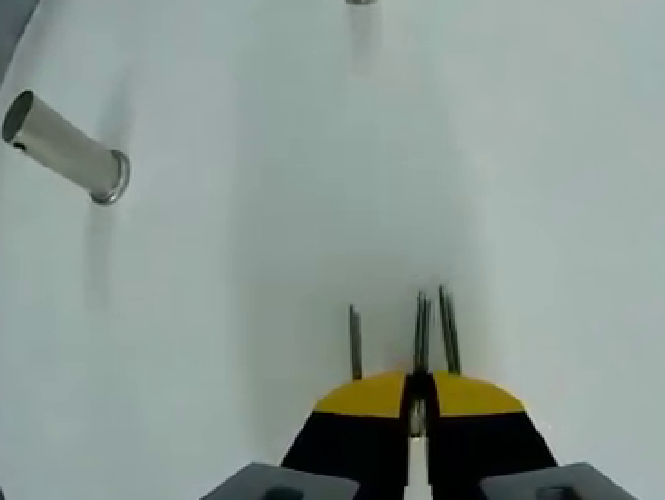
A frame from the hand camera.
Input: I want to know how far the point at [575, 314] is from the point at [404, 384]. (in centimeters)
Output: I'd say 7.2 cm.
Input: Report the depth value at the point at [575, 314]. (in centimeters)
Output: Roughly 12.1 cm from the viewpoint.
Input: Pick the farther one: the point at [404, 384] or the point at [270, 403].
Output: The point at [270, 403] is the farther one.
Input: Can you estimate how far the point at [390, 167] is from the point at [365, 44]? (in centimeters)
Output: My estimate is 6.1 cm.
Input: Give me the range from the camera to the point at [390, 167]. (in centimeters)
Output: About 14.0 cm from the camera.
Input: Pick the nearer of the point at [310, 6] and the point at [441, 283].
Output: The point at [441, 283] is nearer the lens.
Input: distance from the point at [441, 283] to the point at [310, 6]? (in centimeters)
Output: About 14.2 cm, straight-line.
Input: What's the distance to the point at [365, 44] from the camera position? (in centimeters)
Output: It's 15.2 cm away.
